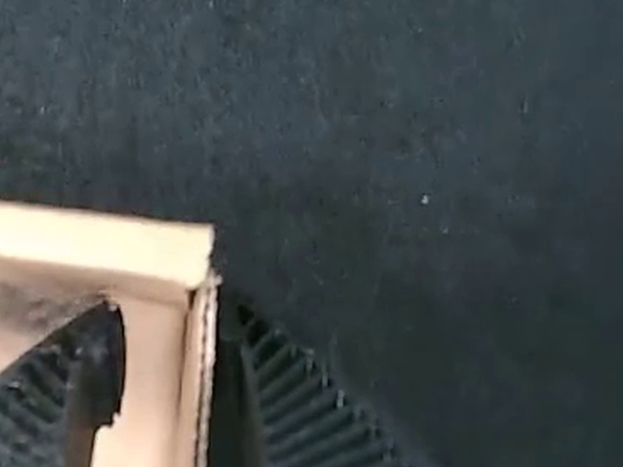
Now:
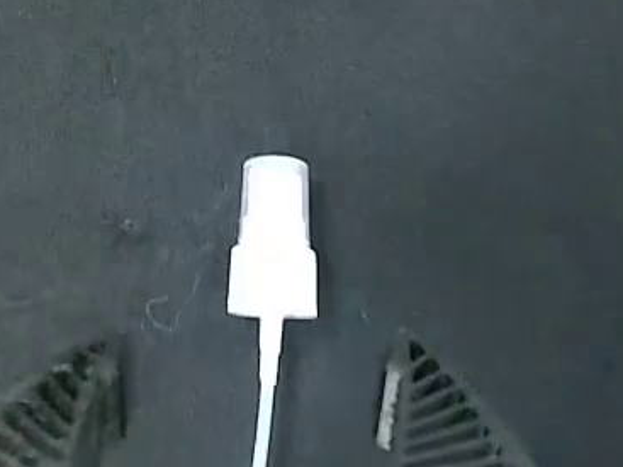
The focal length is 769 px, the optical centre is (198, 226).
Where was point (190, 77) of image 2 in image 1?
out of view
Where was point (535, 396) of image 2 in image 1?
out of view
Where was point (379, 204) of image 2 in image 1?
out of view
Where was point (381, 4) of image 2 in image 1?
out of view
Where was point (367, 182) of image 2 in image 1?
out of view
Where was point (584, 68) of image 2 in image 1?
out of view
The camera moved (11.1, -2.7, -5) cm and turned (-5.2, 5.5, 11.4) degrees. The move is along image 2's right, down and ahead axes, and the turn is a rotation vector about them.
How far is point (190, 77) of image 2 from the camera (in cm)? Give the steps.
In image 1: out of view, so can't triangulate
Depth by eye ≈ 21.4 cm
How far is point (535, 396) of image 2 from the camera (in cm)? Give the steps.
In image 1: out of view, so can't triangulate
Depth by eye ≈ 21.4 cm
